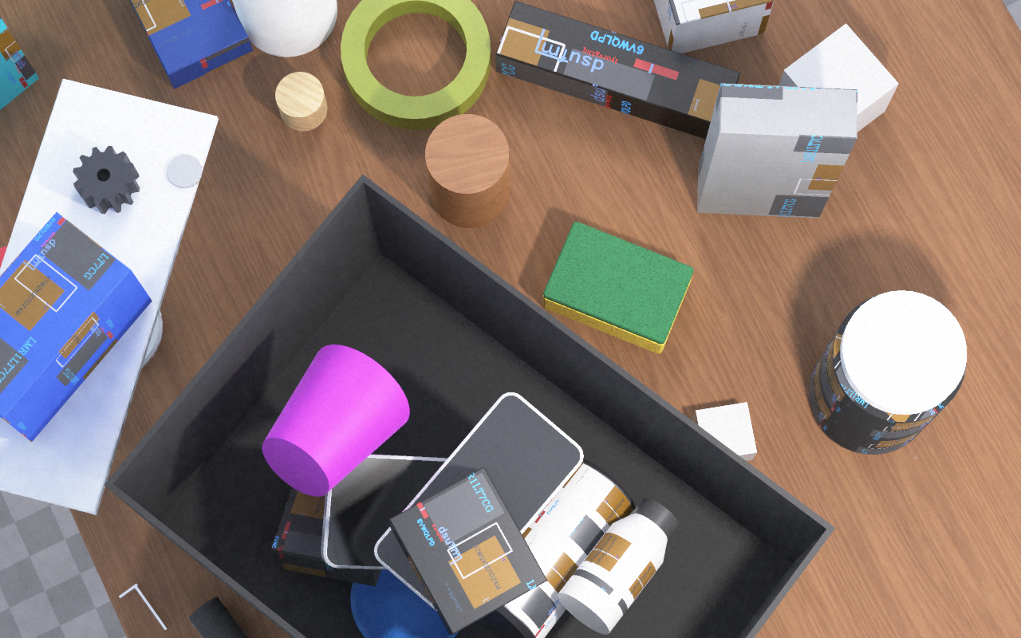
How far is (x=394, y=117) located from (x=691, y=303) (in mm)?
257

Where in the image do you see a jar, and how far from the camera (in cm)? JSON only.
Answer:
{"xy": [888, 372], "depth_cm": 133.8}

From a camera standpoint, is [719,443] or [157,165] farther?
[157,165]

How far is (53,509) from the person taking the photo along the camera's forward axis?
7.467ft

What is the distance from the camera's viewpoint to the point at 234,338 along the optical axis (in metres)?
1.320

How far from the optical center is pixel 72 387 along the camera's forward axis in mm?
1362

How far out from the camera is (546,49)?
1508mm

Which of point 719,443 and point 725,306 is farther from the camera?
point 725,306

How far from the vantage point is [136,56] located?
1548 millimetres

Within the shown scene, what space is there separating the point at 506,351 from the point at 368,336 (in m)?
0.101

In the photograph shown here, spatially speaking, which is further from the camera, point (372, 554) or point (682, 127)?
point (682, 127)

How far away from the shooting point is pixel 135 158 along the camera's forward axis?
141.2 centimetres

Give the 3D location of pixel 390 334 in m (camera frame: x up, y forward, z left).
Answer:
(-0.011, 1.491, 0.087)

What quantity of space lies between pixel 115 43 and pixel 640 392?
514 mm

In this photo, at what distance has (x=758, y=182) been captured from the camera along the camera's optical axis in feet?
4.721

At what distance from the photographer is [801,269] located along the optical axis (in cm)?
150.5

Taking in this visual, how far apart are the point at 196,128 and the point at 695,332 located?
0.386 m

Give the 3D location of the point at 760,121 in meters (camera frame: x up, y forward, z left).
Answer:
(0.129, 1.344, -0.163)
